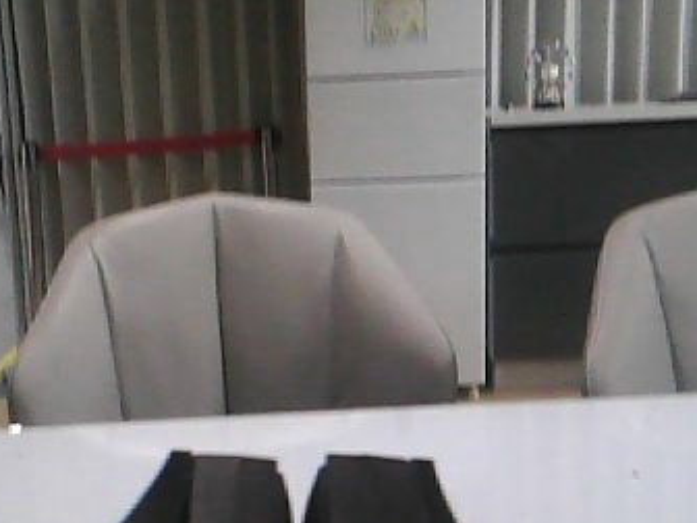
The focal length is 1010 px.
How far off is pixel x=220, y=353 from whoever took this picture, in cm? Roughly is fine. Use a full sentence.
The distance between the lens and pixel x=220, y=353 is 119 cm.
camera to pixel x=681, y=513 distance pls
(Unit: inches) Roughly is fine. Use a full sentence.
From the viewpoint of this photo, pixel x=681, y=513 is 27 in away.
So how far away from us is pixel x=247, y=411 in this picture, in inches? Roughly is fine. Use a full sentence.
Pixel x=247, y=411 has a depth from the camera of 47 in.
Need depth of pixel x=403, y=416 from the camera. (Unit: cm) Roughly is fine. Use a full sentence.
The z-distance from the camera to pixel x=403, y=416 is 90 cm.
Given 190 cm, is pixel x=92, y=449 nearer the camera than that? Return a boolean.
True
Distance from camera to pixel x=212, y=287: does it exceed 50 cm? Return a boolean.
True
